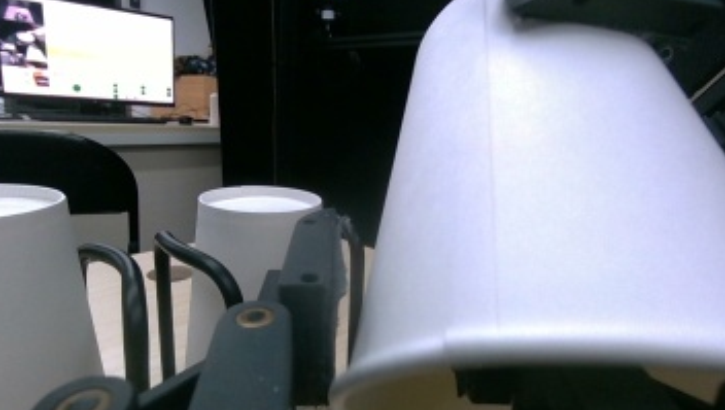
### Tell me if the point at (x=258, y=371) is nearer to the camera than 3.4 centimetres. Yes or no?
no

### between the point at (x=81, y=104) and the point at (x=244, y=264) which is further from camera
The farther one is the point at (x=81, y=104).

### The point at (x=27, y=64) or the point at (x=244, y=326), farther from camera?
Probably the point at (x=27, y=64).

### Based on this photo, what's the distance between the point at (x=258, y=371) and the point at (x=244, y=326)?
It comes to 1.3 centimetres.

